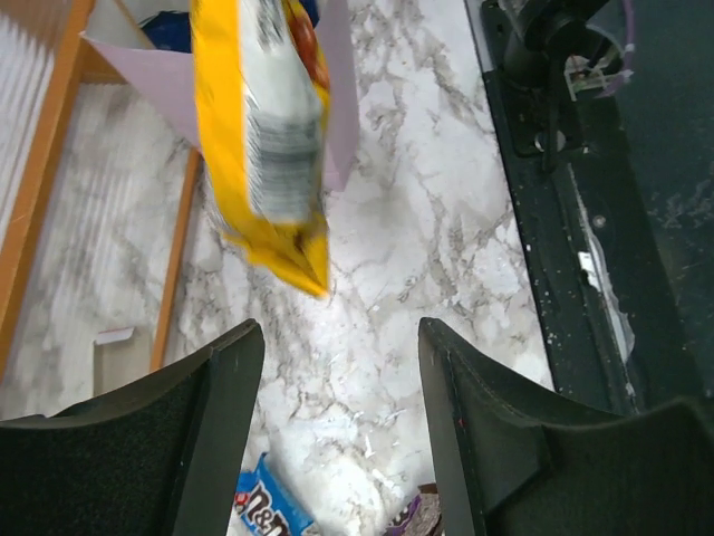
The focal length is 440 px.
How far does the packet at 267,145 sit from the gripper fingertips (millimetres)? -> Roughly 66 mm.
